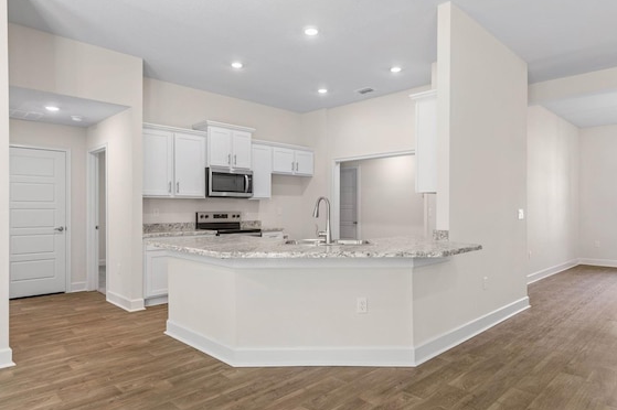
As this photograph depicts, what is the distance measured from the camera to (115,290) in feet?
17.0

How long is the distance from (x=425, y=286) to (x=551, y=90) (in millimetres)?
3949

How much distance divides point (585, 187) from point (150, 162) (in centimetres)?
853

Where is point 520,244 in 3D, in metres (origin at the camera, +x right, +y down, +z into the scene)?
(2.51, 0.47, 4.81)

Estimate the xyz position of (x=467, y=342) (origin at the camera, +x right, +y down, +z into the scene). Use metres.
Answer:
(1.41, 1.22, 3.60)

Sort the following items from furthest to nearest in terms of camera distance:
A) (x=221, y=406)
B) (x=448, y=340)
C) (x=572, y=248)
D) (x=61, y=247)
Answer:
(x=572, y=248), (x=61, y=247), (x=448, y=340), (x=221, y=406)

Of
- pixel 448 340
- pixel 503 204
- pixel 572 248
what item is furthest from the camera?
pixel 572 248

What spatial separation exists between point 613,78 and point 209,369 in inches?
220

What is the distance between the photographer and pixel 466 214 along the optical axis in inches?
150

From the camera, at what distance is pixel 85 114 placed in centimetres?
512

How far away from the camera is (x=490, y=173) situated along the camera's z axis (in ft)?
13.9

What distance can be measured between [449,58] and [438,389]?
267 cm

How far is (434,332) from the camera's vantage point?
3.29 m

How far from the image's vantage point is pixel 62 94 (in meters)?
4.30

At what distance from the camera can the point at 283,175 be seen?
7229 mm

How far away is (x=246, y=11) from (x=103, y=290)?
442cm

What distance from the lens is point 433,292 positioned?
3.28 metres

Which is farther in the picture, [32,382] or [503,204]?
[503,204]

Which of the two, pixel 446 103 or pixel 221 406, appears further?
pixel 446 103

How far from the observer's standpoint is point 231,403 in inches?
97.7

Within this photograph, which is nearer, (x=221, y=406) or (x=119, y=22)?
(x=221, y=406)

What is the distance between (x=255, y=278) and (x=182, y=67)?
10.6ft

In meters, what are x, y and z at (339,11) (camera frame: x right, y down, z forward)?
(0.28, -1.71, 3.65)
